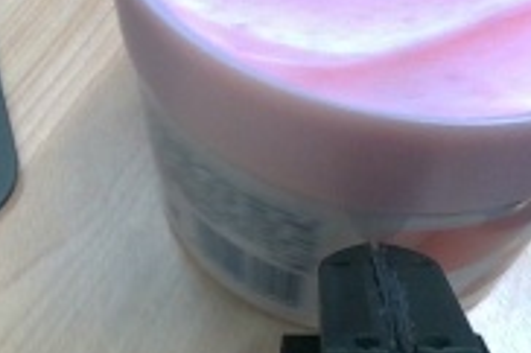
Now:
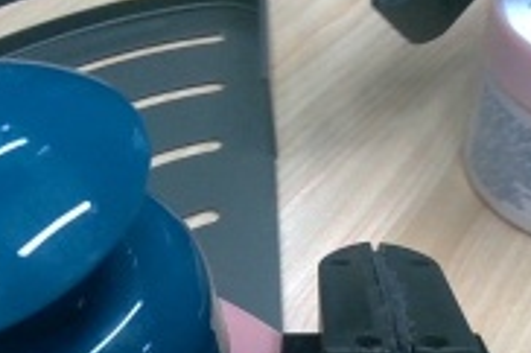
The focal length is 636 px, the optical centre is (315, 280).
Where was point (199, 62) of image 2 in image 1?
out of view
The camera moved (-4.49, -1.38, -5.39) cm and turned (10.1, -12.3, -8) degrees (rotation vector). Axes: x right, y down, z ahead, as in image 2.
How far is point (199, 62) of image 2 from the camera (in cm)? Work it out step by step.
Match in image 1: out of view, so can't triangulate
Depth by eye ≈ 30.4 cm
